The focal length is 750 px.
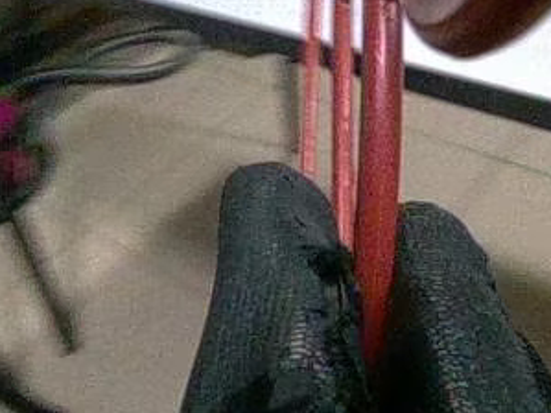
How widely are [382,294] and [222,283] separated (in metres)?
0.02

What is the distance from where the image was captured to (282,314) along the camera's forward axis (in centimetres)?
6.5

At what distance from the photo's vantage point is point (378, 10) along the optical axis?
78mm

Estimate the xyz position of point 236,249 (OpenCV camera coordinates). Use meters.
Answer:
(-0.004, 0.004, 0.076)

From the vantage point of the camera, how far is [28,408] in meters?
0.98

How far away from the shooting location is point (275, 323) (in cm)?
6.5

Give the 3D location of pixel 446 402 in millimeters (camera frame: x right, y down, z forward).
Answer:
(14, 16, 60)

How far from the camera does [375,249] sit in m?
0.07

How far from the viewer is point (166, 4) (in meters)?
0.42

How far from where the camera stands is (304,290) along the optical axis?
0.07 meters

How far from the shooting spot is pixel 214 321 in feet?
0.23

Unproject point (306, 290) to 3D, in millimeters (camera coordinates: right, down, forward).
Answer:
(3, 7, 68)

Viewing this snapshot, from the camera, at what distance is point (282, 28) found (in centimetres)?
37.7
